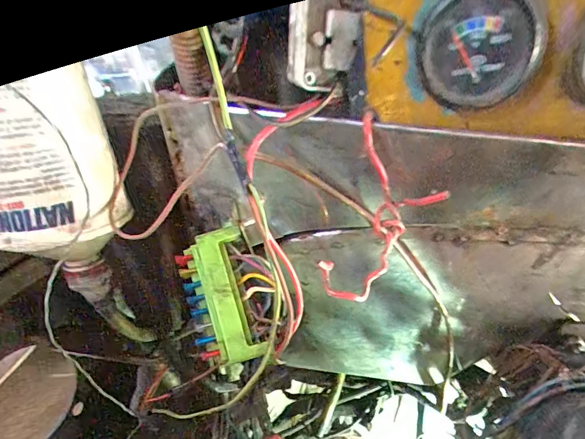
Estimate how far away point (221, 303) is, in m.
0.249
